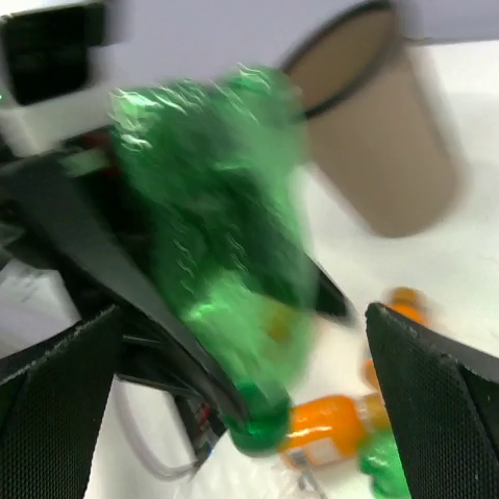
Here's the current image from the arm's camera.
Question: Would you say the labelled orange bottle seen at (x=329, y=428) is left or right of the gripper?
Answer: Right

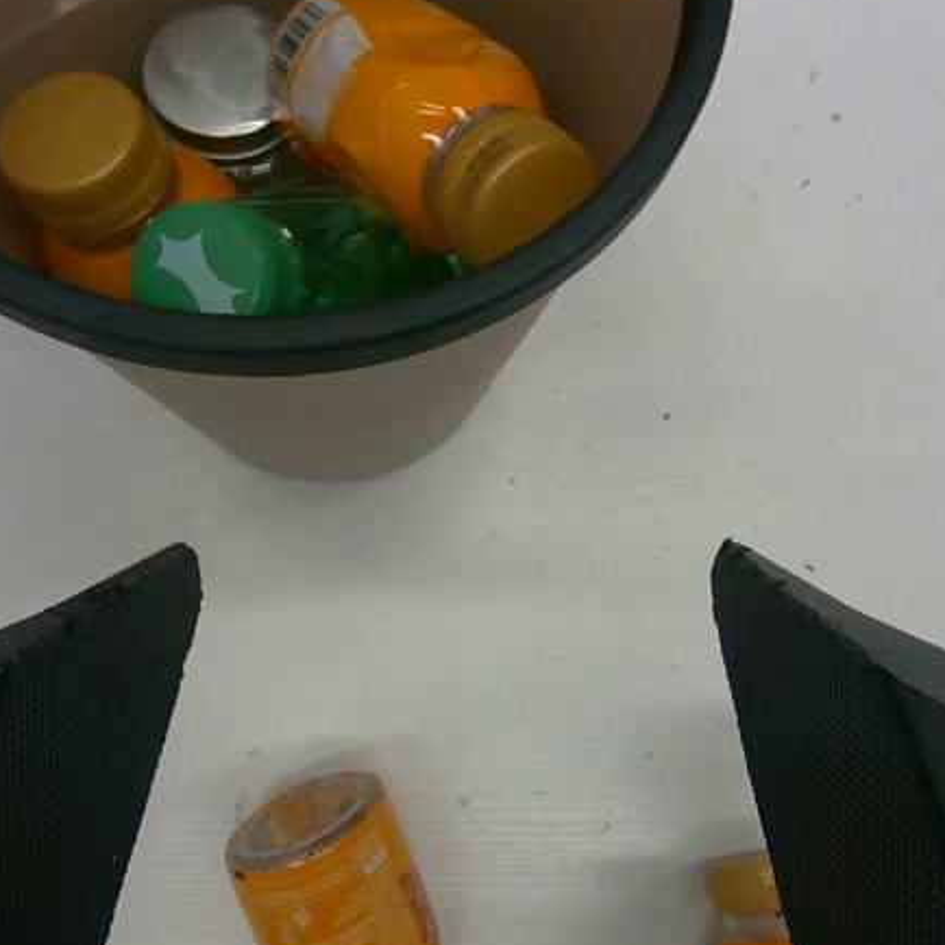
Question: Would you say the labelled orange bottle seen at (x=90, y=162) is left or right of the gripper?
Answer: Left

